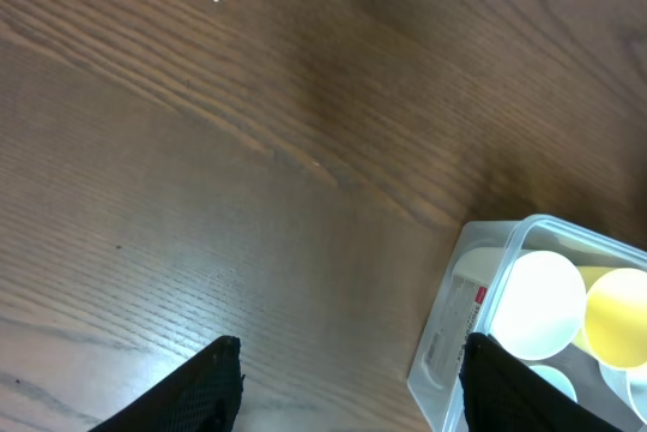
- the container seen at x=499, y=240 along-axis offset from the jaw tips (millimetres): 176
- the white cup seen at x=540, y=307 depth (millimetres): 276
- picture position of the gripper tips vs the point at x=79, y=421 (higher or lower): higher
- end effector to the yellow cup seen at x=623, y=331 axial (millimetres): 159
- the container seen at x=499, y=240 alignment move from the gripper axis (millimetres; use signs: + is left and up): [-114, -67]
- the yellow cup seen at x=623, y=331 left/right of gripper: right
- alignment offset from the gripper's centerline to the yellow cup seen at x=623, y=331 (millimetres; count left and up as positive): [-218, -139]
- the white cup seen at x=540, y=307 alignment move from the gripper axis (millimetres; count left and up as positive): [-141, -107]
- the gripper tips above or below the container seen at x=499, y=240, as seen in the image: below
